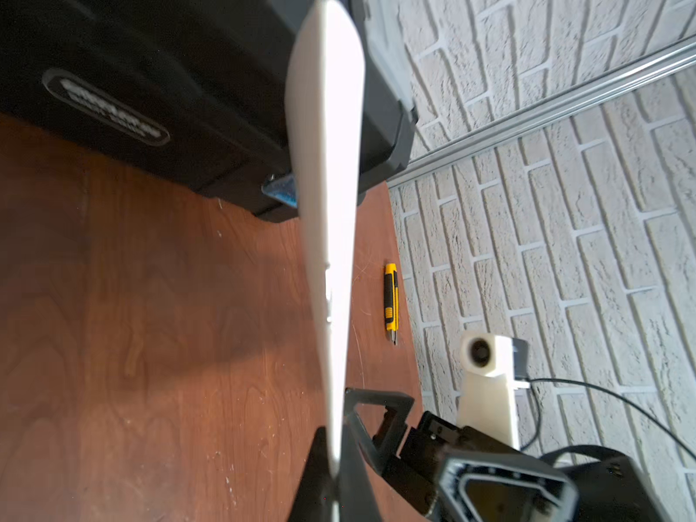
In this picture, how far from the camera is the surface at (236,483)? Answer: About 24 centimeters.
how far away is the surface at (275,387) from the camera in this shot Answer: About 30 centimeters.
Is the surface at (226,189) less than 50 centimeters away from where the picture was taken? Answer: Yes.
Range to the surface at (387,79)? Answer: About 21 centimeters.
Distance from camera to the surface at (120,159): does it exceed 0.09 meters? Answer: Yes.
